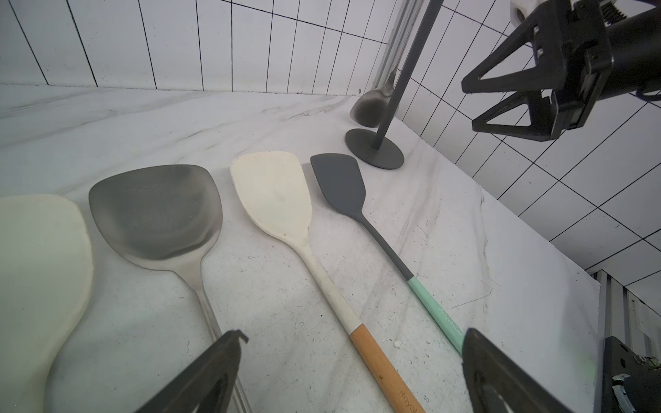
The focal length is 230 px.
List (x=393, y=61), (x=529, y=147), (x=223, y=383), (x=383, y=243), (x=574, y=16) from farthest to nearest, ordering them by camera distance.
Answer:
(x=393, y=61), (x=529, y=147), (x=383, y=243), (x=574, y=16), (x=223, y=383)

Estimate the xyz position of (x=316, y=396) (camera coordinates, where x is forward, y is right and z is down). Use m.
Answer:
(0.189, -0.021, 0.144)

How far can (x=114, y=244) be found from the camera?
19.4 cm

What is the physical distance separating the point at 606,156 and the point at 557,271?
23.3 cm

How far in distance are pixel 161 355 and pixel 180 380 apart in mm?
149

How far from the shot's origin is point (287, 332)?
21.3 centimetres

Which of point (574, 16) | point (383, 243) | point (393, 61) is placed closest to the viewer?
point (574, 16)

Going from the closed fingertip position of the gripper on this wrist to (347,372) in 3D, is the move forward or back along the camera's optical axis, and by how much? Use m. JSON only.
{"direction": "forward", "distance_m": 0.113}

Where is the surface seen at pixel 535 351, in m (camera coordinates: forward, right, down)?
(0.291, 0.242, 0.170)

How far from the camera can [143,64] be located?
0.394 m

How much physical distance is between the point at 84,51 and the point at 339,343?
1.723 ft

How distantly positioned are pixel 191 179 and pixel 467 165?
648 millimetres

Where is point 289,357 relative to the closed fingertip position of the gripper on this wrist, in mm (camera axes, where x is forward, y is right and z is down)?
(105, -45, 71)

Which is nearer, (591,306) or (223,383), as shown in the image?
(223,383)

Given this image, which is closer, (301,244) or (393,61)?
(301,244)

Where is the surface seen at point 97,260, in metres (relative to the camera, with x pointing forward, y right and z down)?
(0.199, -0.211, 0.043)

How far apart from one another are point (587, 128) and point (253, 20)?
685 millimetres

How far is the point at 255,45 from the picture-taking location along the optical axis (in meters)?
0.482

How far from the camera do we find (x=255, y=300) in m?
0.221

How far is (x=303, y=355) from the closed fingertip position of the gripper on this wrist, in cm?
13.6

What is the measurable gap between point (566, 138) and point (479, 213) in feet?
0.782

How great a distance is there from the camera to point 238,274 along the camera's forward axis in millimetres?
232

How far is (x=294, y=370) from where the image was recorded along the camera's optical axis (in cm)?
19.5

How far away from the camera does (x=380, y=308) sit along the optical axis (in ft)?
0.852

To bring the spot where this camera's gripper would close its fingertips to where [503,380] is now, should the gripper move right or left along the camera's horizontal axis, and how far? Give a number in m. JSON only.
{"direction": "right", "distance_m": 0.048}

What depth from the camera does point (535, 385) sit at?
0.066m
